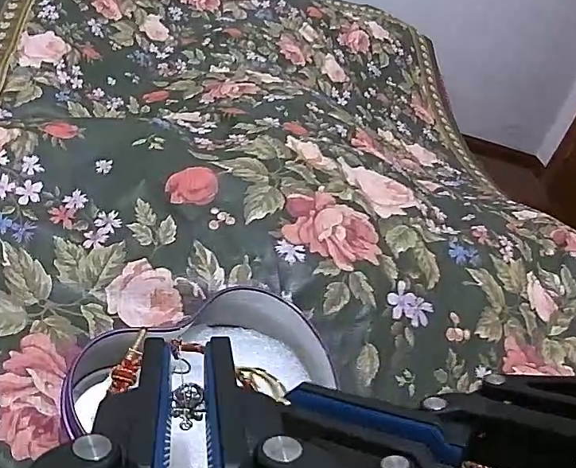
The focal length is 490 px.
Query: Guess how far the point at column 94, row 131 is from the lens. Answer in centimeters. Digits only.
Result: 26.8
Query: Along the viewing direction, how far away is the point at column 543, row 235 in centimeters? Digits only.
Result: 39.1
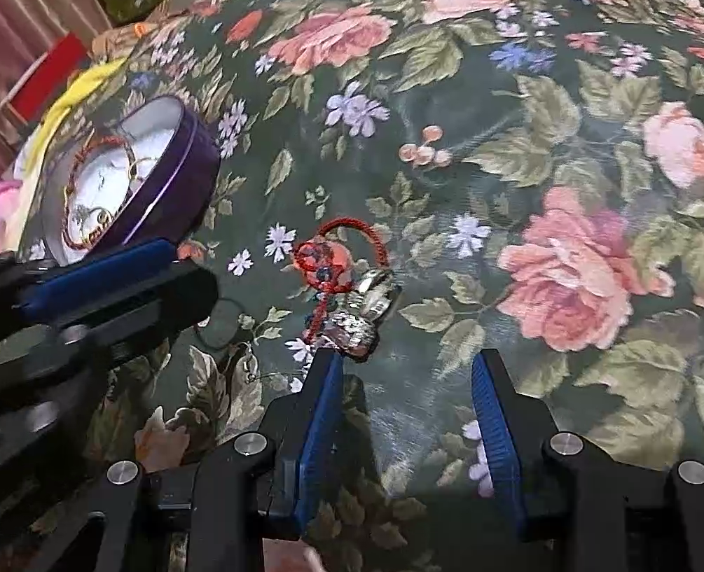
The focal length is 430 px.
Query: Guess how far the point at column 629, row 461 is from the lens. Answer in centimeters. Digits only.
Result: 8.4
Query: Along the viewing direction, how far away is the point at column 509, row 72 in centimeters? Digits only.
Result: 14.8
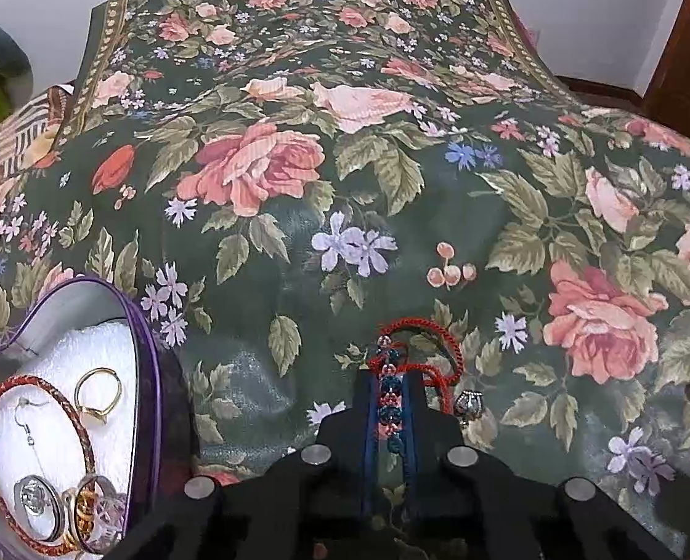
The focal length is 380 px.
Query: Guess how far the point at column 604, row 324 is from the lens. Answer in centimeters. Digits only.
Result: 12.7
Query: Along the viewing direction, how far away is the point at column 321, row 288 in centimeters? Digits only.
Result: 12.9
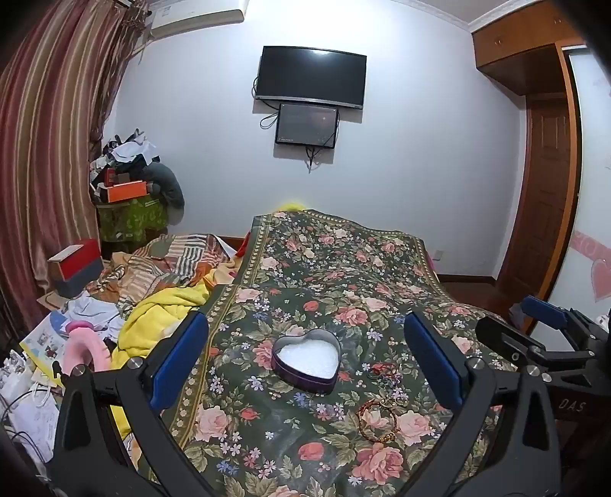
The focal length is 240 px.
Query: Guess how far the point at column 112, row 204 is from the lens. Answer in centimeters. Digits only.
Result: 114.0
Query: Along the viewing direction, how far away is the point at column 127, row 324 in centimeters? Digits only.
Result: 37.8
